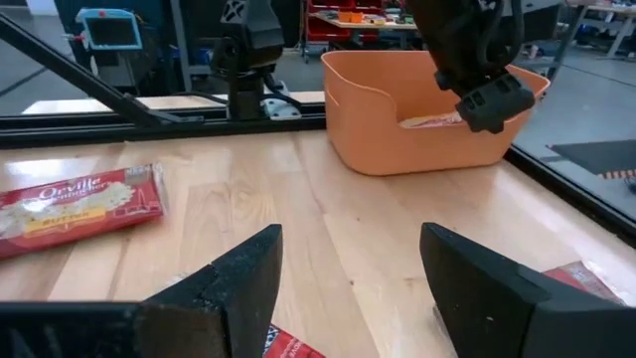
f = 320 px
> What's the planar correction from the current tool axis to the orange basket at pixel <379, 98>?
Right: 5.1 cm, then up: 1.7 cm.
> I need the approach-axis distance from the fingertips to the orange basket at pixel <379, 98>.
24.8 cm.
